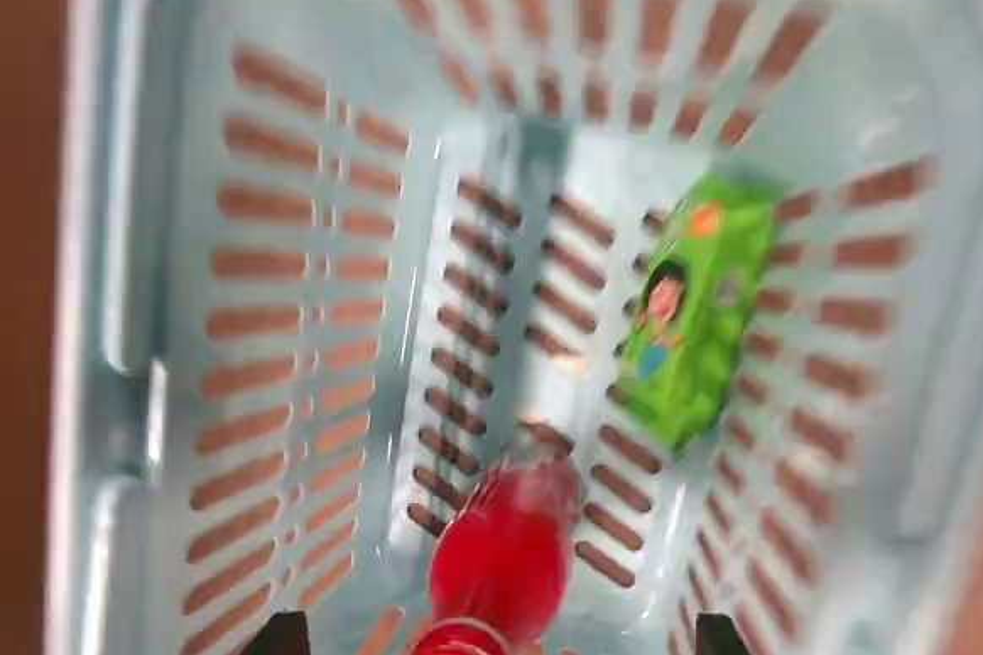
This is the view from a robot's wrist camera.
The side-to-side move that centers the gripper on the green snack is 0.072 meters to the right.
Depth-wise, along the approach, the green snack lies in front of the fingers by 0.132 meters.
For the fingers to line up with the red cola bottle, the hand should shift 0.005 meters to the left.
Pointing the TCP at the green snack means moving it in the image up.
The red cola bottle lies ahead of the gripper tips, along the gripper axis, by 0.045 meters.
